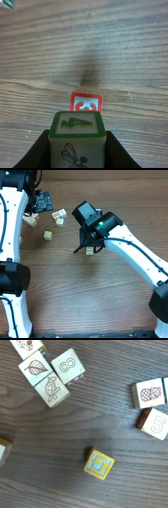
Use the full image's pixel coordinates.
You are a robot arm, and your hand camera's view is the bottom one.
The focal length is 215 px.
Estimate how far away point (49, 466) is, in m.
0.299
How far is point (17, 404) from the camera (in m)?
0.285
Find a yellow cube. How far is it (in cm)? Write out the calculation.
Position in the image: (99, 462)
Edge pixels: (87, 459), (109, 470)
Size in the image = sqrt((109 - 87)^2 + (470 - 459)^2) = 25 px
Actual size ≈ 3.0 cm
Depth = focal length * actual size / size in the image = 215 * 3.0 / 25 = 25.8 cm
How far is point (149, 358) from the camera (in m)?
0.271
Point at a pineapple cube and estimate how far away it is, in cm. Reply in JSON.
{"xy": [148, 394], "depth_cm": 24.9}
